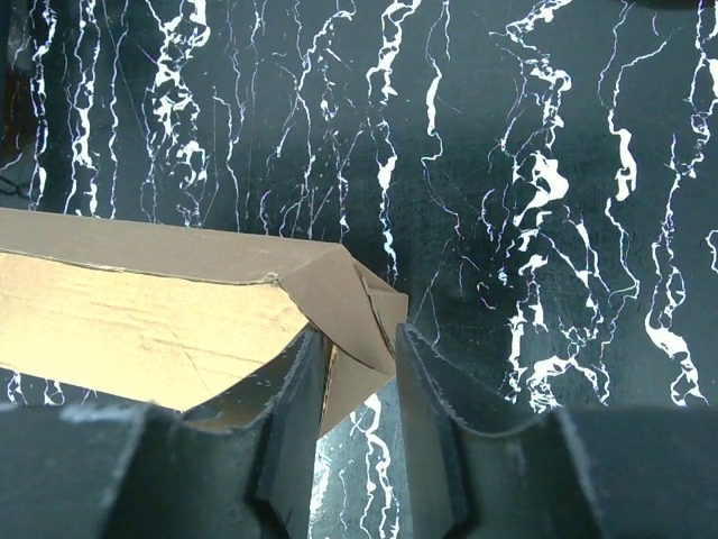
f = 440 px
Tell me the distance from the camera to point column 300, row 38. [centimeters]
=> I'd say 38.8 cm.
how far apart point column 423, row 294 and point column 412, row 382
[centimeters]
=> 24.6 cm or so.
Who is nearer to the camera, point column 376, row 454 or point column 123, row 313?
=> That's point column 123, row 313.
Tell me the distance from the viewpoint to point column 352, row 126. [centimeters]
=> Around 37.1 cm.
